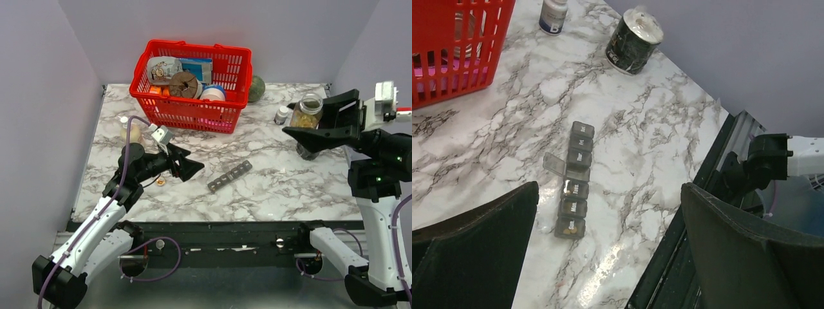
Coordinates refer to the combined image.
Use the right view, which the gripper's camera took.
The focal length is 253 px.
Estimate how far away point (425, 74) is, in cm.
30.8
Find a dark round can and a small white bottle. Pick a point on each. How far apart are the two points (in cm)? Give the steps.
Dark round can: at (633, 42), depth ≈ 53.6 cm
Small white bottle: at (552, 15), depth ≈ 52.0 cm
Gap in the image plane ≈ 17.8 cm
Depth gap = 53.6 - 52.0 = 1.6 cm
Total distance = √(gap in the image plane² + depth gap²) = √(17.8² + 1.6²) = 17.9 cm
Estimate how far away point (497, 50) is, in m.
0.36
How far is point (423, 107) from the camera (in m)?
0.36
